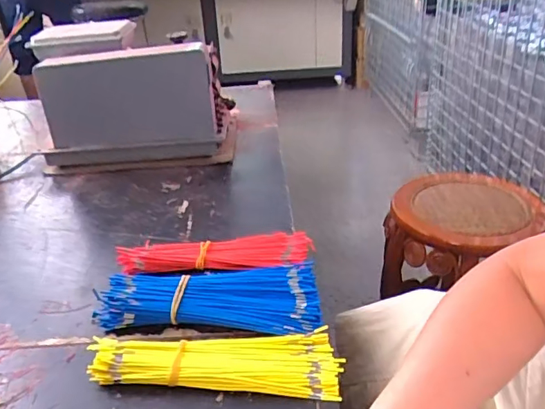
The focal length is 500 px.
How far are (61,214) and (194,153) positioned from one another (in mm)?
250

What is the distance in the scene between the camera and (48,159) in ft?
2.991

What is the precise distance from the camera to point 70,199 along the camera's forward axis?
33.42 inches

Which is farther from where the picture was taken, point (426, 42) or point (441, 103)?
point (426, 42)

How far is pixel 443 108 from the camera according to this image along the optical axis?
1575mm

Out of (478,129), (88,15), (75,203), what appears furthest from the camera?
(88,15)

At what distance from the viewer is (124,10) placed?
2072mm

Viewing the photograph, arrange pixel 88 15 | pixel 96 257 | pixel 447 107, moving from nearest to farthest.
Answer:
pixel 96 257, pixel 447 107, pixel 88 15

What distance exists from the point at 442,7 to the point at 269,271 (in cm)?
116.8

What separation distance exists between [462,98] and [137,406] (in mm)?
1254

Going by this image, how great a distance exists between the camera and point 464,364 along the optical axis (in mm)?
344

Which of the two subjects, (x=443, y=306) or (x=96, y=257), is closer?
(x=443, y=306)

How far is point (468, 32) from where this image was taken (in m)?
1.351

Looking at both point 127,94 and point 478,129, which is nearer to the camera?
point 127,94

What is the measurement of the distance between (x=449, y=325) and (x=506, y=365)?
48mm

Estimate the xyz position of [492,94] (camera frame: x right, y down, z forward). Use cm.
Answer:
(54.5, -27.2, 125.3)

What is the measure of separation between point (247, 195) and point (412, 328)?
1.156 ft

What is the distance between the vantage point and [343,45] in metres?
2.811

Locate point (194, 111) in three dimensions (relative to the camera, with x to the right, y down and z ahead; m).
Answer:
(-0.138, -0.166, 0.899)

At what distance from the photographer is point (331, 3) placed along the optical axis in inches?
101.39

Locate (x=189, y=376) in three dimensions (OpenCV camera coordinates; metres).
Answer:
(-0.079, 0.165, 0.481)

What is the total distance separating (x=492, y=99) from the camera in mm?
1255

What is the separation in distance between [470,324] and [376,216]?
1.493 meters
